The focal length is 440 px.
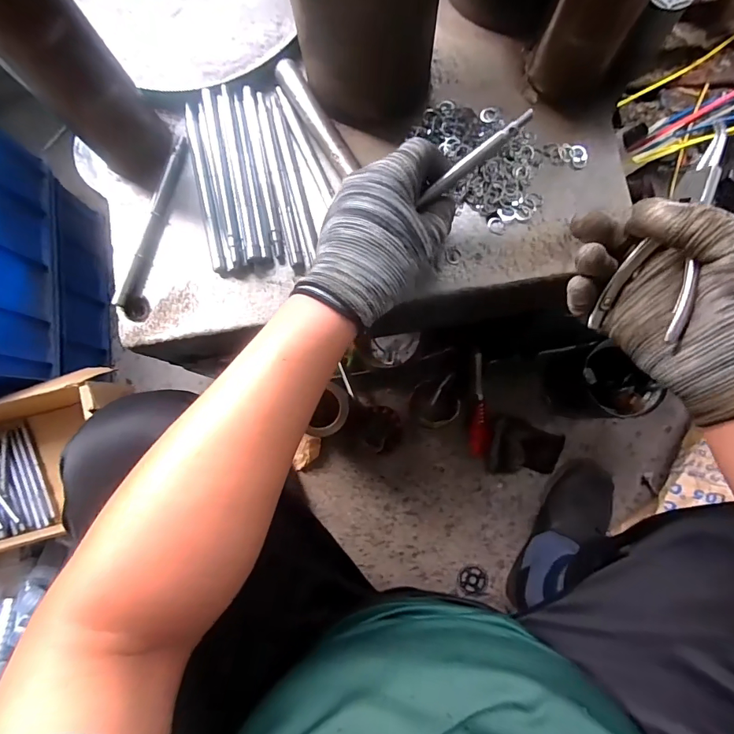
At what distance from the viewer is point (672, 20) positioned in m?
0.340

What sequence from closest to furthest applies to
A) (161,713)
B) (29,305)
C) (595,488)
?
(161,713)
(29,305)
(595,488)

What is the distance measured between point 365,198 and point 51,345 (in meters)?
0.643

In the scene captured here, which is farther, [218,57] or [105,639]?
[218,57]

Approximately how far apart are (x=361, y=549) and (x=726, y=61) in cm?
82.5

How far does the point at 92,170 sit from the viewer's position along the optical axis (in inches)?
16.03

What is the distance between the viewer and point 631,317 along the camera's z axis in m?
0.304

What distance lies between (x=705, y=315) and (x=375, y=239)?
20.0cm

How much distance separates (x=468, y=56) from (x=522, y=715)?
52.4 centimetres

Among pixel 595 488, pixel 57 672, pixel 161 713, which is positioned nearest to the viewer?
pixel 57 672

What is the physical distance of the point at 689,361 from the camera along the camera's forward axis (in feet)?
0.861

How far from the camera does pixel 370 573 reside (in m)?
0.767

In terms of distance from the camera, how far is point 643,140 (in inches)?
18.04

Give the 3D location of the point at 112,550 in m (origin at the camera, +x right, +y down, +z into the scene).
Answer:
(-0.149, 0.107, 0.258)

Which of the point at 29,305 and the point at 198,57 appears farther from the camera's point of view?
the point at 29,305

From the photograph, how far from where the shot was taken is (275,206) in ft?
1.268

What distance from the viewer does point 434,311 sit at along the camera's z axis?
0.797m

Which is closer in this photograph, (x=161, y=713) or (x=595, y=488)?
(x=161, y=713)

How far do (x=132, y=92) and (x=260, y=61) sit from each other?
112 millimetres

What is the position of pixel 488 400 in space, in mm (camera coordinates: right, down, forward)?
(227, 62, 819)

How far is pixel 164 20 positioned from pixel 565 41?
13.72 inches

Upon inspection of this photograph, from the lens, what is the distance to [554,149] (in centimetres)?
39.0

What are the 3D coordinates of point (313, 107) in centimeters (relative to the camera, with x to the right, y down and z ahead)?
(-4.8, -22.9, 38.8)
